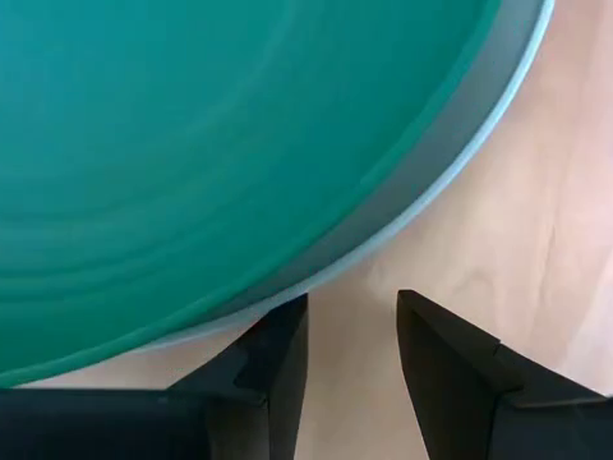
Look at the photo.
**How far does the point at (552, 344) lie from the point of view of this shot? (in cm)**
~11.7 cm

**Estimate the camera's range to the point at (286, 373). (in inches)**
~2.8 in

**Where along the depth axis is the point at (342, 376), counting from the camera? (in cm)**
~11.7 cm

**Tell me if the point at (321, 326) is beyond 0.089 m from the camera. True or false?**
true

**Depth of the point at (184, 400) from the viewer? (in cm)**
~3.5 cm

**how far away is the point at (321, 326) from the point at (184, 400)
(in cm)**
~8.8 cm

